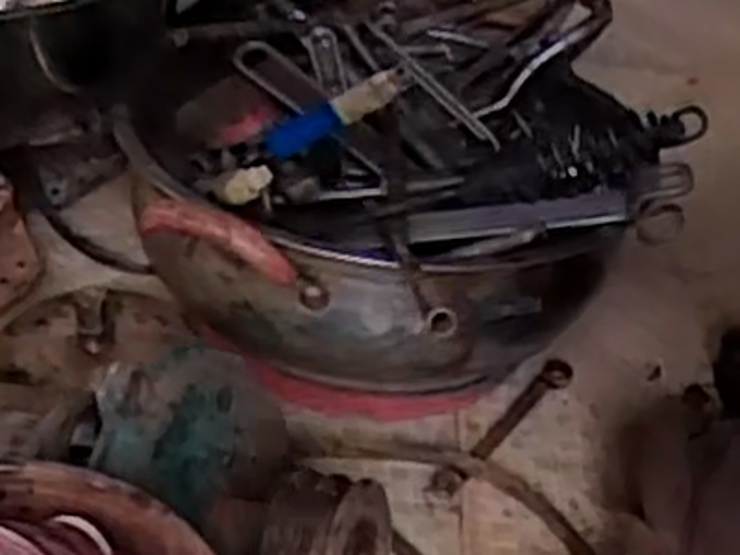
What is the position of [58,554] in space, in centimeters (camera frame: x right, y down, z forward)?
(-10.4, 9.2, 41.4)

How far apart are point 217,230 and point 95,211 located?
32.8cm

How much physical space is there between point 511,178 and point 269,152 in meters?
0.152

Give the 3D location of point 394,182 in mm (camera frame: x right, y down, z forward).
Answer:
(14, -55, 731)

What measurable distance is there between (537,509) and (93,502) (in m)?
0.336

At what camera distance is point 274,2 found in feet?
2.853

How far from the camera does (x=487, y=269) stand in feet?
2.090

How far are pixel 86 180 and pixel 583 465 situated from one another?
40.7cm

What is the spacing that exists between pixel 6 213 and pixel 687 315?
451mm

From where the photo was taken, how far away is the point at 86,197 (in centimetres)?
90.5

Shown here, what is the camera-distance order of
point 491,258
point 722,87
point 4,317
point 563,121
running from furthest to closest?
1. point 722,87
2. point 563,121
3. point 4,317
4. point 491,258

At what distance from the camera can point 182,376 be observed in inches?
21.31

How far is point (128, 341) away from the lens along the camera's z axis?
756 millimetres

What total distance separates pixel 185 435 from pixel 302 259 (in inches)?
5.41

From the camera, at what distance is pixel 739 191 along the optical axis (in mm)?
988

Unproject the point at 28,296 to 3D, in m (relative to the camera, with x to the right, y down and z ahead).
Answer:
(-0.221, 0.013, 0.807)

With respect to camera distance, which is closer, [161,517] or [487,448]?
[161,517]

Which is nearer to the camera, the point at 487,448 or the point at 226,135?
the point at 487,448

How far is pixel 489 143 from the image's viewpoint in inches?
33.06

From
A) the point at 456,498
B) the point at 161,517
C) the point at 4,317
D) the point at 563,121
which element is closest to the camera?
the point at 161,517

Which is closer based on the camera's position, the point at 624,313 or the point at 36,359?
the point at 36,359

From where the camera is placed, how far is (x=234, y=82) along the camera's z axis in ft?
2.720

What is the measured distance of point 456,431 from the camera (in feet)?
2.472
